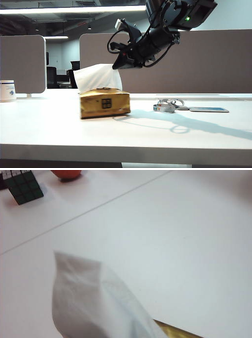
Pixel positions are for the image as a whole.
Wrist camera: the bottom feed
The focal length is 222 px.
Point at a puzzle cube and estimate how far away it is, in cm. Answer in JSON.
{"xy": [22, 182], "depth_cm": 46.8}
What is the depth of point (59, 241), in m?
0.39
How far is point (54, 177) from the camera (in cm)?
56.7
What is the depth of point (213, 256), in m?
0.33
